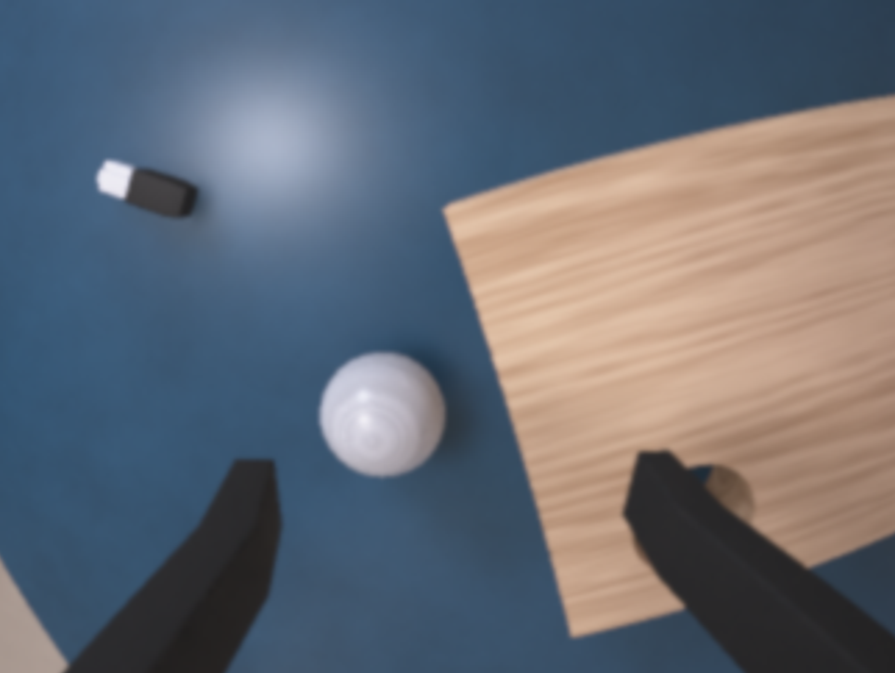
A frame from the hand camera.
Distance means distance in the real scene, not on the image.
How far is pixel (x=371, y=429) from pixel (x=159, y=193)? 116 millimeters
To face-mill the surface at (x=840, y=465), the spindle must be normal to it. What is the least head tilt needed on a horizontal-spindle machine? 90°
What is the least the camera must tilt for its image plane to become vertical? 74°
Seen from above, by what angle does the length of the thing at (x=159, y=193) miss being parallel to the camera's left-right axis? 23°
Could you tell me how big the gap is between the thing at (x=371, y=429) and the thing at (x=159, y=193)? 82 millimeters
